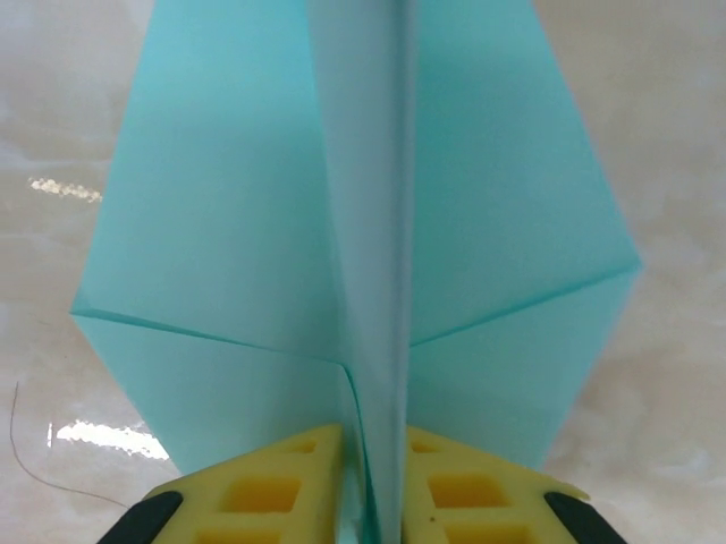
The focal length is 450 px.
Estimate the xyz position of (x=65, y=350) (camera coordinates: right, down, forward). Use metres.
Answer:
(-0.060, 0.015, 0.089)

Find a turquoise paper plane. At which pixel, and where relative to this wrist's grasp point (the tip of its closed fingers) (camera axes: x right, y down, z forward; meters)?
(363, 227), offset (-0.001, -0.045, -0.005)

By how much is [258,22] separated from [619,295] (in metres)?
0.089

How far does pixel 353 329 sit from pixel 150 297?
41 mm

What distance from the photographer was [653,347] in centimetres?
9.8

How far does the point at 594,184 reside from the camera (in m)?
0.087

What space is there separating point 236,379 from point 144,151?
0.048 meters

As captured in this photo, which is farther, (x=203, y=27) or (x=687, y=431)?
(x=687, y=431)

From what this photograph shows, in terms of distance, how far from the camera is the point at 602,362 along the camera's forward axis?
9.8 cm

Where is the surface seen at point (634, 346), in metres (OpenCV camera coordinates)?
(0.060, 0.015, 0.098)

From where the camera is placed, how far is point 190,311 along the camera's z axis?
0.289ft

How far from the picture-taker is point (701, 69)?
3.54 inches

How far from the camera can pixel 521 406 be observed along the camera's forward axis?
0.091 meters

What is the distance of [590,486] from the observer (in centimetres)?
10.2

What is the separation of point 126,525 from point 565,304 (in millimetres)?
82

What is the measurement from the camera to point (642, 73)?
0.293 feet
